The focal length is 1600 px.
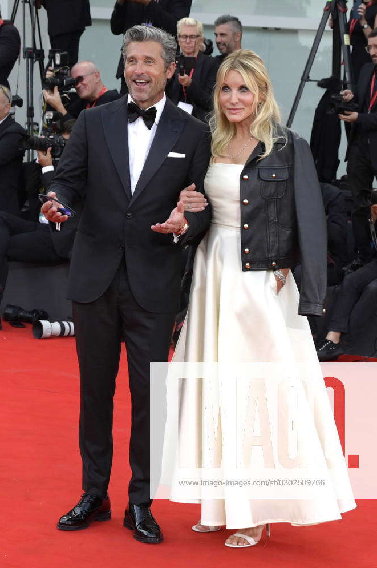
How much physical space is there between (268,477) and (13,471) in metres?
1.55

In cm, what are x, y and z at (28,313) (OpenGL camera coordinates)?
(-128, -24, -1279)

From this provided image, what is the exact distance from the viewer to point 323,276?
5489mm

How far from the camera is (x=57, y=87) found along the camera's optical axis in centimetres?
1313

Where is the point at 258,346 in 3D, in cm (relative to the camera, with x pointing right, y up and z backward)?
(25, -22, -558)

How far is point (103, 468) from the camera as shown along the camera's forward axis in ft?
19.1

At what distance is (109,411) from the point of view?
5.83m

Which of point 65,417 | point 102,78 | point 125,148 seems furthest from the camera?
point 102,78

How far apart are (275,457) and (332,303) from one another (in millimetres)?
6238

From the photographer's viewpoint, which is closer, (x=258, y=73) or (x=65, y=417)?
(x=258, y=73)

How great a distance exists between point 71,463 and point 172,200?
6.03ft

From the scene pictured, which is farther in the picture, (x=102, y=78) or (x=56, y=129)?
(x=102, y=78)

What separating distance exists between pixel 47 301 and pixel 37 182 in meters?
0.99

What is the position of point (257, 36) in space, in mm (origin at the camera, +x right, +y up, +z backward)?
(845, 3024, -19545)

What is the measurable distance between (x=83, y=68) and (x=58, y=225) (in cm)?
757

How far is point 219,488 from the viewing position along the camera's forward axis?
5.50 metres

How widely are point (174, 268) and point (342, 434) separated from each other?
9.02 ft

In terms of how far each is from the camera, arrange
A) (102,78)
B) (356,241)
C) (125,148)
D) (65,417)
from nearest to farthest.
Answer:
(125,148), (65,417), (356,241), (102,78)

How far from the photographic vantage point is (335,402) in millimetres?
9592

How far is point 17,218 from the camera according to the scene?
13201 mm

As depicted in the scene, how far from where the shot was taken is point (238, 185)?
5576 mm

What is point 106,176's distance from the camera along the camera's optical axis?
552 cm

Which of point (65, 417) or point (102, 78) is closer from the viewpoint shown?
point (65, 417)
